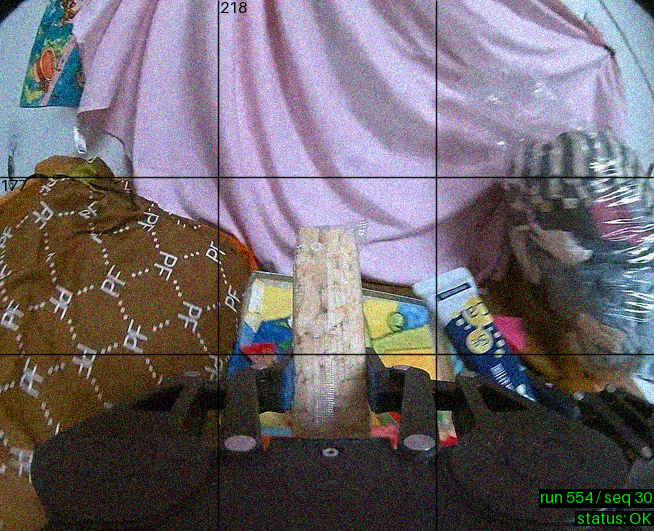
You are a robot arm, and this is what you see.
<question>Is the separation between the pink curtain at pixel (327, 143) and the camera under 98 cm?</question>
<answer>Yep</answer>
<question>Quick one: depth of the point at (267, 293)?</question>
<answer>50.4 cm</answer>
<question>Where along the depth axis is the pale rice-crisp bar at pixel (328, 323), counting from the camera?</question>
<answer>14.8 cm</answer>
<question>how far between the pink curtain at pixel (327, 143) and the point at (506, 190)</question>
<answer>33.8 cm</answer>
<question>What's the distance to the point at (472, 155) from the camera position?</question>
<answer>55.2 cm</answer>
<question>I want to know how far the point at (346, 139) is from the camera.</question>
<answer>48.2 cm</answer>
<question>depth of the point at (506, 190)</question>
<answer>48.4 cm</answer>
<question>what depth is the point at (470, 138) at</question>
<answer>52.3 cm</answer>
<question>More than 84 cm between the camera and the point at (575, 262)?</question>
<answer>Nope</answer>
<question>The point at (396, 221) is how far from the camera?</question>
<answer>56.5 cm</answer>
